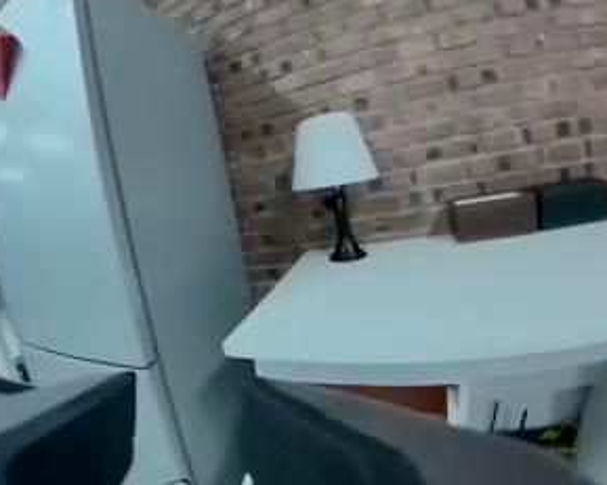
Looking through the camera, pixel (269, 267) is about 108.1 cm away.
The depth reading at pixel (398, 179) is 94.0 cm.
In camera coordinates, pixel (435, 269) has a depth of 69.9 cm.
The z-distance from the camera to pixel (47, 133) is 43.7 cm.
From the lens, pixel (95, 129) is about 43.0 cm away.
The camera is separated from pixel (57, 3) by 36.9 cm.
